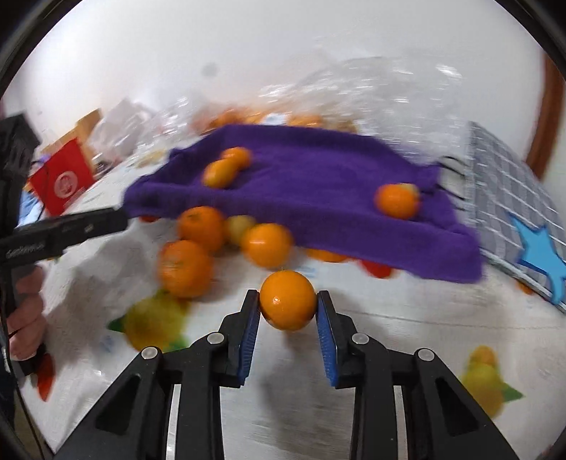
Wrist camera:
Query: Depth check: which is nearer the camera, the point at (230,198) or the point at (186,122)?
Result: the point at (230,198)
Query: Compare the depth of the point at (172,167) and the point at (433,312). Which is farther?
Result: the point at (172,167)
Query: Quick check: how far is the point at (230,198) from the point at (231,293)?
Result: 7.8 cm
